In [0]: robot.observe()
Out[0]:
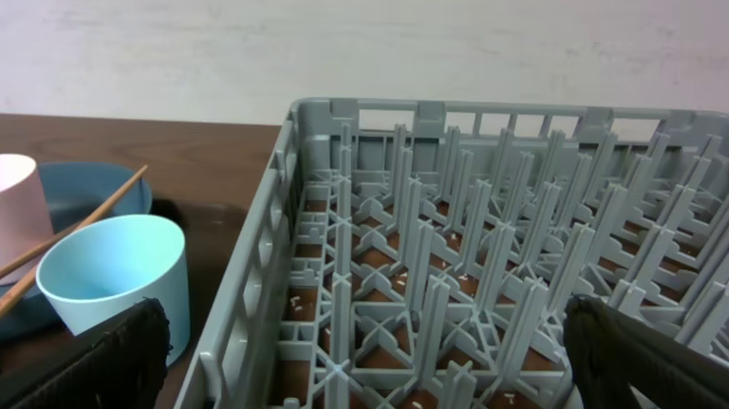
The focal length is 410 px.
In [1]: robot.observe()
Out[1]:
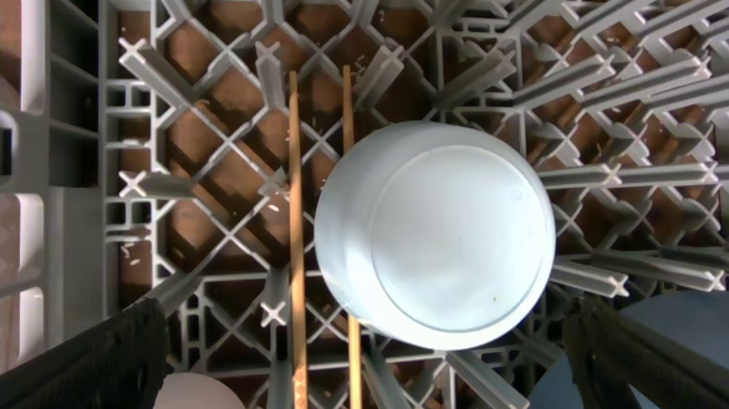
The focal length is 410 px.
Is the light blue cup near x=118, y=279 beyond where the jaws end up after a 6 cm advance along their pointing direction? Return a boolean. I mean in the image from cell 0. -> True
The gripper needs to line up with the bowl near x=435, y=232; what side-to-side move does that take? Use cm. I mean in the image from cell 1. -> 3.3 right
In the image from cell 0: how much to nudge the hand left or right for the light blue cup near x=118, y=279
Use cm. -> 15.9 left
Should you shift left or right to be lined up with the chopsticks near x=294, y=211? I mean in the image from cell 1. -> left
